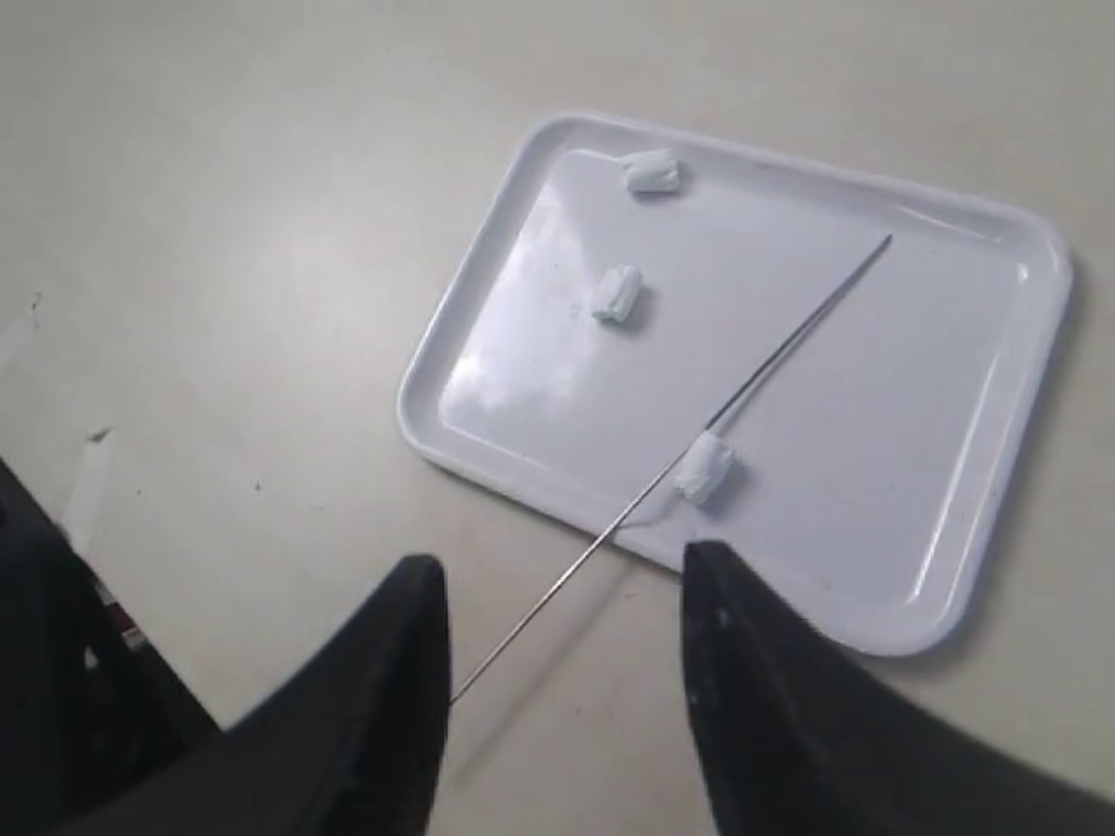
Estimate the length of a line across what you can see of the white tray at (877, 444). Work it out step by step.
Actual span ≈ 26.6 cm
Edge pixels: (459, 270), (1016, 455)
Apparent span = √((1016 - 459)² + (455 - 270)²) = 587 px
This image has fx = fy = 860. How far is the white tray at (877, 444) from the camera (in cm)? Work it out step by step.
Distance from the camera = focal length × actual span / apparent span = 860 × 26.6 / 587 = 39.0 cm
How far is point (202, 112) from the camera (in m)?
0.541
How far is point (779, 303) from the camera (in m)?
0.396
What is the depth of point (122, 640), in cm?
43.9
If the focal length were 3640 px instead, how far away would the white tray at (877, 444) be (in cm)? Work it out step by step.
Distance from the camera = focal length × actual span / apparent span = 3640 × 26.6 / 587 = 164.9 cm
